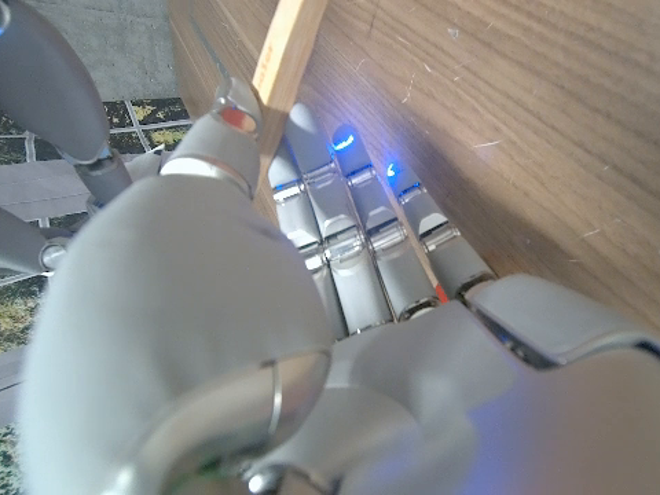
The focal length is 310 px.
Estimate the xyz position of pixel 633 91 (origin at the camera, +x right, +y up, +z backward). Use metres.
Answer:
(0.122, 0.058, -0.112)

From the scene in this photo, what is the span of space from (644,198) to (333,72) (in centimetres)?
24.5

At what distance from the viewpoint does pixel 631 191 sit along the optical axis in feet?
0.388

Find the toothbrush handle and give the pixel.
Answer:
(285,69)

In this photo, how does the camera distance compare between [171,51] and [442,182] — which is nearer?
[442,182]

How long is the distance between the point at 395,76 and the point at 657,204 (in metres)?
0.168

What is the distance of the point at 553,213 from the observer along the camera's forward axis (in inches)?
5.76

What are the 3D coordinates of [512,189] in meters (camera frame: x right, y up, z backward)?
(0.102, 0.030, -0.163)

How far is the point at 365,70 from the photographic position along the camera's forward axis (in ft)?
0.809

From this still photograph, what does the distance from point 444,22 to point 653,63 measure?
0.107 metres

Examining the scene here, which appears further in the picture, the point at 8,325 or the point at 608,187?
the point at 8,325

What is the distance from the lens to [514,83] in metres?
0.151

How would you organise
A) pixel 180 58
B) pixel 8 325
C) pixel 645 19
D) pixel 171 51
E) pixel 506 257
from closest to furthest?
pixel 645 19
pixel 506 257
pixel 8 325
pixel 180 58
pixel 171 51

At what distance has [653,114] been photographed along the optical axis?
108mm

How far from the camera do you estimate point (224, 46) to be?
0.514 meters

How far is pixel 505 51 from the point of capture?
152 mm

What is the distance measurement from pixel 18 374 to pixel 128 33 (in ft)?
2.353

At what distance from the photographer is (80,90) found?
0.528ft
